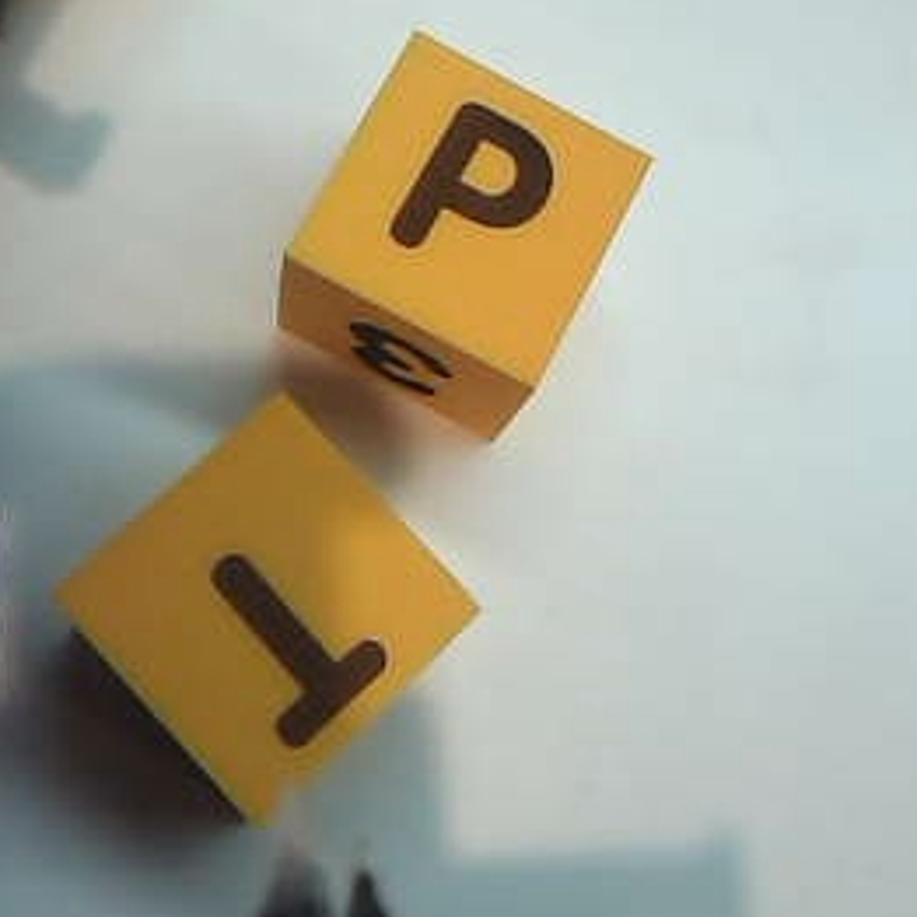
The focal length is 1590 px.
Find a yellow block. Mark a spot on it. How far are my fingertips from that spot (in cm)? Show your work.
Where the fingertips would meet: at (333, 911), depth ≈ 9.6 cm
Yellow block: at (271, 603), depth ≈ 25.9 cm
Forward = object depth - fingertip depth = 25.9 - 9.6 = 16.3 cm
Right of the fingertips ≈ -2.5 cm
Down from the fingertips ≈ 1.4 cm
Total distance = √(forward² + right² + down²) = √(16.3² + (-2.5)² + 1.4²) = 16.5 cm
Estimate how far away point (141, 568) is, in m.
0.257
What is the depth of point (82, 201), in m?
0.324
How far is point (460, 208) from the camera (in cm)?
28.2
